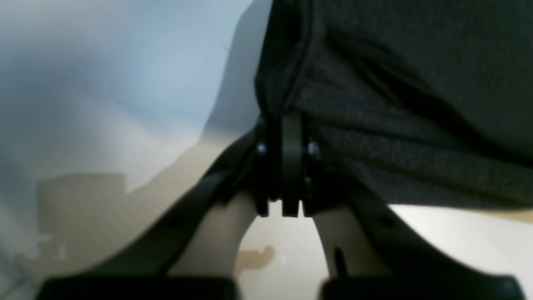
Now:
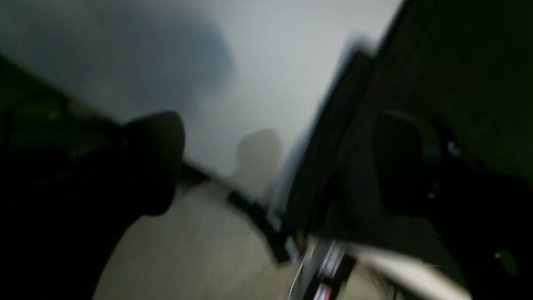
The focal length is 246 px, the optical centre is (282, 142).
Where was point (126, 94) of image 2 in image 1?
out of view
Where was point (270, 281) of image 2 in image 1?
out of view
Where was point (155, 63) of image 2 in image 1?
out of view
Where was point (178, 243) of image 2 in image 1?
out of view
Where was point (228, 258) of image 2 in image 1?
out of view
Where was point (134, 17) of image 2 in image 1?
out of view
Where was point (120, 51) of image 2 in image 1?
out of view
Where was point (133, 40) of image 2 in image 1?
out of view
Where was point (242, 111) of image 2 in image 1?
out of view
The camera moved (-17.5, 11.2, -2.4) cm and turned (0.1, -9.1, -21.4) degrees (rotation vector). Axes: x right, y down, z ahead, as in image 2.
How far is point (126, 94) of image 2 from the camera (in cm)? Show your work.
In image 1: out of view, so can't triangulate
Depth by eye ≈ 19.9 cm
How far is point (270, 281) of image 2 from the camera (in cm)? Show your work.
In image 1: out of view, so can't triangulate
Depth by eye ≈ 95.7 cm
